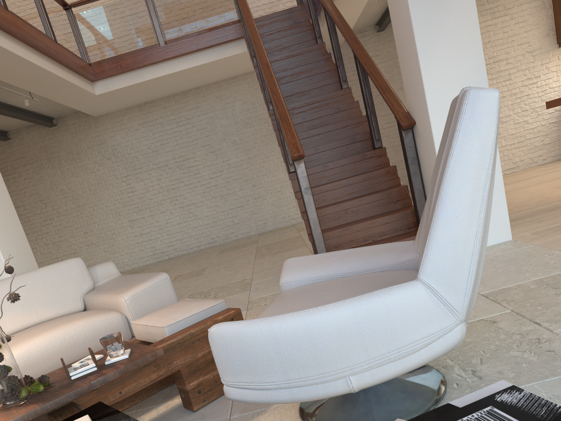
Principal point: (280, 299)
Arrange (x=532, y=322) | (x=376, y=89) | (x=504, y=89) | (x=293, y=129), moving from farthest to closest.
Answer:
1. (x=504, y=89)
2. (x=376, y=89)
3. (x=293, y=129)
4. (x=532, y=322)

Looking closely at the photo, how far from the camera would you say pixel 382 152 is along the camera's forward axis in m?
4.75

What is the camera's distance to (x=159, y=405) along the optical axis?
7.76ft

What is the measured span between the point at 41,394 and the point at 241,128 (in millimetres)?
7992

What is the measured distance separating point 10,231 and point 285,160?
8.73 ft

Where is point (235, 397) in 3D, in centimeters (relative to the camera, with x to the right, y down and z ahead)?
(-14, 30, 145)

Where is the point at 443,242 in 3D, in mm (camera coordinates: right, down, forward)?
(461, -163, 1350)

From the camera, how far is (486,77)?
11.0 feet

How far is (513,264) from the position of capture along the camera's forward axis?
302 cm

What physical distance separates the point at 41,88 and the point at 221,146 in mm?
3331

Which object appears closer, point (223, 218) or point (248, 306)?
point (248, 306)

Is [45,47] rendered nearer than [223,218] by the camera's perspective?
Yes

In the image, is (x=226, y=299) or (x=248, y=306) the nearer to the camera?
(x=248, y=306)

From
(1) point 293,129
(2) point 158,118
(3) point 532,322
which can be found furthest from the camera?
(2) point 158,118

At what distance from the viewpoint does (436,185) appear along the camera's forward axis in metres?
1.44

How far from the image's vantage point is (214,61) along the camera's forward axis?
7361mm

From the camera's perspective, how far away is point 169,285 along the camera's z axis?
3103mm

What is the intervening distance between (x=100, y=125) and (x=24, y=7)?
3.33 m

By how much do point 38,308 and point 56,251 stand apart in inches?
266

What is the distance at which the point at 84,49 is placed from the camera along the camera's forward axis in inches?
284

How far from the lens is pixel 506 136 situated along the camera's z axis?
7586mm

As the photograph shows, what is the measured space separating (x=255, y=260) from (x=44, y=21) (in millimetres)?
3999

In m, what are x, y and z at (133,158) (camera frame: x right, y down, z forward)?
(-2.77, -2.66, 8.99)
